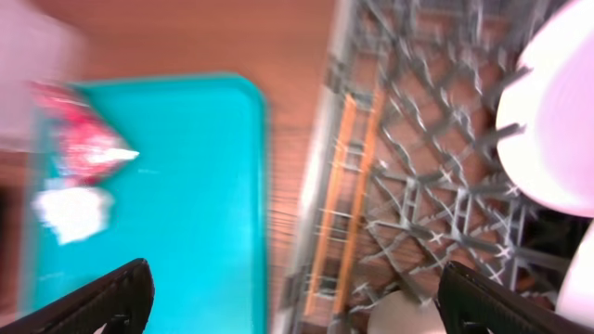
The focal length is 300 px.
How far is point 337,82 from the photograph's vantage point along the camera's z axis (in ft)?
0.846

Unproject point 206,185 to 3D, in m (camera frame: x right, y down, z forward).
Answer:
(-0.107, 0.023, 0.367)

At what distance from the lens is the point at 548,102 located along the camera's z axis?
10.41 inches

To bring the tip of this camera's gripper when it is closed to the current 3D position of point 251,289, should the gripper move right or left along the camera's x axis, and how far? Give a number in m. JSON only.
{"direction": "left", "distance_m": 0.050}

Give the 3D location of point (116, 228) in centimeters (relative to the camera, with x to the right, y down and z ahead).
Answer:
(-22.4, 7.9, 37.7)

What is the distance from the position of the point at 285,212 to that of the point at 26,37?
1.425 feet

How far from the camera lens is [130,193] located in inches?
14.94

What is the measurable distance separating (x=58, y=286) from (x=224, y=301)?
0.724 feet

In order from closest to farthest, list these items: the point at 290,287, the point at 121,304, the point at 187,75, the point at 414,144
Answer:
the point at 121,304 → the point at 290,287 → the point at 414,144 → the point at 187,75

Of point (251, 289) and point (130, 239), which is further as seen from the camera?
point (130, 239)

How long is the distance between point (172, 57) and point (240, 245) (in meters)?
0.258

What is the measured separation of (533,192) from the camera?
24.3 centimetres

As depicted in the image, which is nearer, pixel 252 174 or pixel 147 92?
pixel 252 174

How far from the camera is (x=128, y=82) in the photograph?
0.387m

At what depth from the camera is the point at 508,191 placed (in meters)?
0.302

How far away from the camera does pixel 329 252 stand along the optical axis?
13.02 inches

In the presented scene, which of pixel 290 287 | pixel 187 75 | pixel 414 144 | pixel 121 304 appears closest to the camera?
pixel 121 304

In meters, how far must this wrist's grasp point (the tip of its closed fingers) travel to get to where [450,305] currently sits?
0.047

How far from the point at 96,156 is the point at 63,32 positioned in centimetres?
19.7

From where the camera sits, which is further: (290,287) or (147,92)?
(147,92)

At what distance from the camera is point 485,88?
31.5cm

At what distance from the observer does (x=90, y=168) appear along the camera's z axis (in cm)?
35.6

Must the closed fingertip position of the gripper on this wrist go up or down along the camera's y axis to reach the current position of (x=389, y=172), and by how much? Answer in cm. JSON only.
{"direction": "up", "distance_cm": 2.8}

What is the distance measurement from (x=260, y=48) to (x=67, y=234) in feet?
1.069

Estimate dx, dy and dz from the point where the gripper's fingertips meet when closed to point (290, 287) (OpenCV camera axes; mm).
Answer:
(-3, 65, 153)

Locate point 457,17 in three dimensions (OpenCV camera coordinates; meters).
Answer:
(0.178, -0.163, 0.327)

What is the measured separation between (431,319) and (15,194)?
1.708ft
